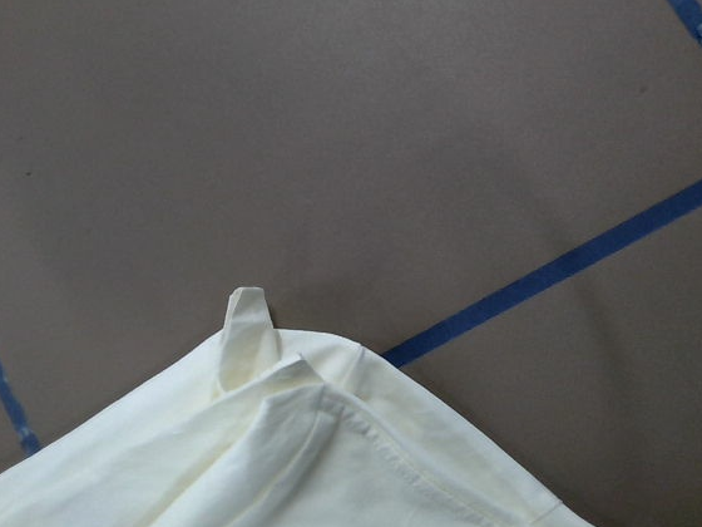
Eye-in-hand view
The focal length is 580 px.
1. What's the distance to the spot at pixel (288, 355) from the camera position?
around 286 mm
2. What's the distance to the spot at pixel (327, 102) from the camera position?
around 289 mm
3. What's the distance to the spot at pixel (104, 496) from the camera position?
around 308 mm
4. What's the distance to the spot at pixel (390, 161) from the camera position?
around 283 mm
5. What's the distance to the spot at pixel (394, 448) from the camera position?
around 277 mm
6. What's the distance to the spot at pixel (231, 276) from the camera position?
around 297 mm
